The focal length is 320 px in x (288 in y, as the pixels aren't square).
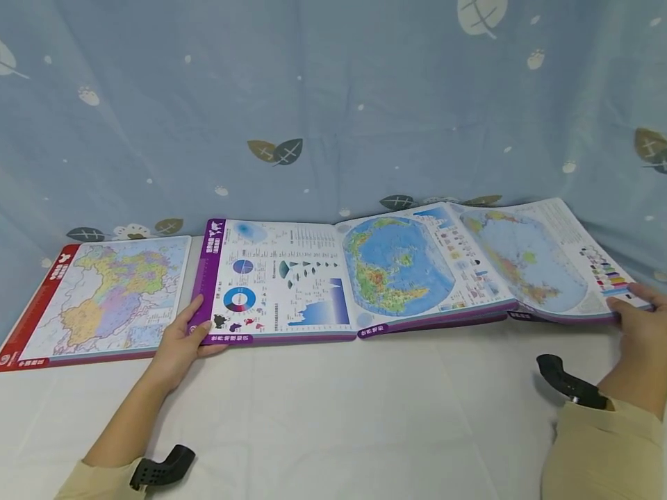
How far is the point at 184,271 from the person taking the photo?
0.566 metres

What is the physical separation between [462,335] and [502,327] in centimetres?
6.0

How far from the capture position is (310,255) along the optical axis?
1.958ft

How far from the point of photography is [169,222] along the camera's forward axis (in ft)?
2.009

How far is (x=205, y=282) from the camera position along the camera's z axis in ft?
1.691

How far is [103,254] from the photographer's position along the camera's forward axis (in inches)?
23.13

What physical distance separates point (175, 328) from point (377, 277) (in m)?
0.321

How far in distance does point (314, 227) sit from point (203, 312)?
0.292 metres

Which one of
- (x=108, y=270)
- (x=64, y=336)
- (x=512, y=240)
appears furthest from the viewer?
(x=512, y=240)

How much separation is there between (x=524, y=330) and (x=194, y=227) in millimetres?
606

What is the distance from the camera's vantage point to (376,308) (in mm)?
507

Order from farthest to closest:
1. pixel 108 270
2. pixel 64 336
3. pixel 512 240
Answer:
pixel 512 240
pixel 108 270
pixel 64 336

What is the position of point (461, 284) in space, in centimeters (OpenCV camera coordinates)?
(19.0, 5.7, 50.4)

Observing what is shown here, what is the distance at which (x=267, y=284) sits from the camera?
21.14 inches

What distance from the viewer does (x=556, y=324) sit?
1.712ft

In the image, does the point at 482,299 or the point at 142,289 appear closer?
the point at 482,299

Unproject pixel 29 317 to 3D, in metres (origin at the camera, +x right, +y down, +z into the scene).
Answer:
(-0.503, 0.124, 0.484)

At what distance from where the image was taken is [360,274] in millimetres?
563

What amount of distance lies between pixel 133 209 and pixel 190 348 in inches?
13.11

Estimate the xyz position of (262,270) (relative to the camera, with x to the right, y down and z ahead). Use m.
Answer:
(-0.126, 0.040, 0.560)

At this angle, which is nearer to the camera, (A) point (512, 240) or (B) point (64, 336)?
(B) point (64, 336)

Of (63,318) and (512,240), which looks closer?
(63,318)

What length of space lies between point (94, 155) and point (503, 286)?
65.5 cm
